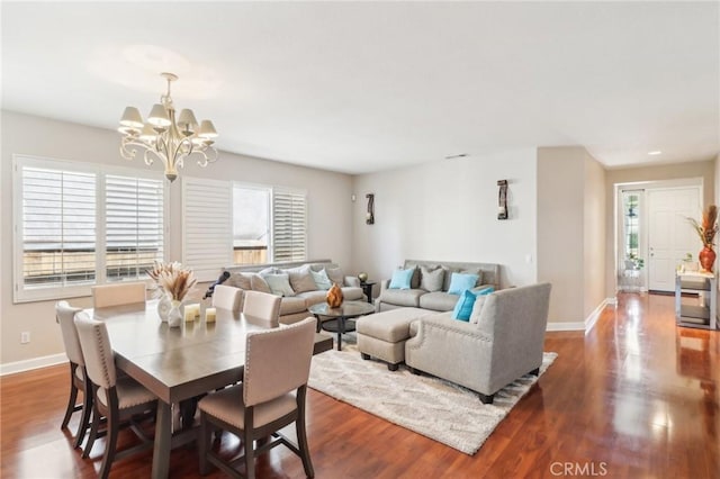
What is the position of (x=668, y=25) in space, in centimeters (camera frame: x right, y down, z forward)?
(189, -131, 222)

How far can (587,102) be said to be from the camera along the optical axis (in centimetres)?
352

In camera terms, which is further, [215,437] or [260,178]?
[260,178]

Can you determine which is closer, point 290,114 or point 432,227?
point 290,114

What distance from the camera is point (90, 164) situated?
169 inches

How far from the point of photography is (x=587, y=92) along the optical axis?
10.7 feet

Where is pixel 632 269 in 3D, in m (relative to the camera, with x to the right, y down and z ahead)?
(6.55, 0.72, 8.70)

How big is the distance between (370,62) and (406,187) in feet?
14.0

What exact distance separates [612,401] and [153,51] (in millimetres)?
4520

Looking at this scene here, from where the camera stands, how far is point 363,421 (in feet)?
9.28

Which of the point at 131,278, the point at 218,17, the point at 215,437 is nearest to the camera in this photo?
the point at 218,17

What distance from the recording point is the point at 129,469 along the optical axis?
88.3 inches

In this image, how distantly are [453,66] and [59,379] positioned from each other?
15.4 feet

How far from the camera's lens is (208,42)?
94.4 inches

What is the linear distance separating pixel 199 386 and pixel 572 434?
2.54 m

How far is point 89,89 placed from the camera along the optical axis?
319 cm

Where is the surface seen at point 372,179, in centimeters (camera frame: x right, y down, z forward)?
(26, -123, 741)

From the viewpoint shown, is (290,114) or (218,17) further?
(290,114)

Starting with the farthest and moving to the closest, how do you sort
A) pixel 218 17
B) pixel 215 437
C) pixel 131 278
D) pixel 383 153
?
pixel 383 153, pixel 131 278, pixel 215 437, pixel 218 17

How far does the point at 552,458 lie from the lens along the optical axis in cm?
233

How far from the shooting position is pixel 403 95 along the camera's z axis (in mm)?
3318

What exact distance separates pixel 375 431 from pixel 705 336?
518 cm

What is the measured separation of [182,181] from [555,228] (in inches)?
212
